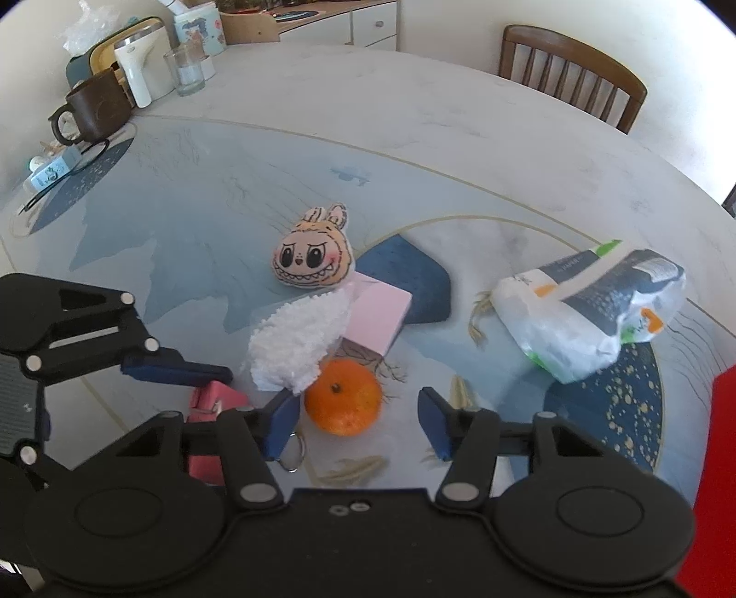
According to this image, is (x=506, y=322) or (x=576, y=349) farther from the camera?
(x=506, y=322)

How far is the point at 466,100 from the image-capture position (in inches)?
13.62

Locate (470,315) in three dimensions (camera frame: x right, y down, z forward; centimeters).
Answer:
(6.7, 0.1, 20.2)

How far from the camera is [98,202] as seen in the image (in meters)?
0.281

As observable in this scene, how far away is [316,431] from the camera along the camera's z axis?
170mm

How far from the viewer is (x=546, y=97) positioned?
1.211 ft

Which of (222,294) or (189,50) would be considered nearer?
(222,294)

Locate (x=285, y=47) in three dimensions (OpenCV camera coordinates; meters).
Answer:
(-0.140, -0.501, 0.487)

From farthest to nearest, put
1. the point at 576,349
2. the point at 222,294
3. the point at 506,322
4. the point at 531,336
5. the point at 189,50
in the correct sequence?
1. the point at 189,50
2. the point at 222,294
3. the point at 506,322
4. the point at 531,336
5. the point at 576,349

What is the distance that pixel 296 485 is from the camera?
0.155m

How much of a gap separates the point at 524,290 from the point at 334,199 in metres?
0.155

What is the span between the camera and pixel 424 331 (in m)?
0.197

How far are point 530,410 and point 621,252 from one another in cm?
12.5

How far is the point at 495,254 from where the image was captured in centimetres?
22.5

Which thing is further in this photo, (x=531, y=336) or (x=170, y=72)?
(x=170, y=72)

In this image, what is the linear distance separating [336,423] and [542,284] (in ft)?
0.464

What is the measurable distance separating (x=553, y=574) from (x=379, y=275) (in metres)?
0.196

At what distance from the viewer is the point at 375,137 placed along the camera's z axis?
299 millimetres

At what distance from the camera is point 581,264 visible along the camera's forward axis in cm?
18.7

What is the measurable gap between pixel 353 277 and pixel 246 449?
139 millimetres

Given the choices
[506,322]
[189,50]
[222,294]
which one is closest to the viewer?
[506,322]

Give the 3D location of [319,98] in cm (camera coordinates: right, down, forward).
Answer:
(-5.0, -25.9, 35.1)

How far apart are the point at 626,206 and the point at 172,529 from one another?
39.6cm
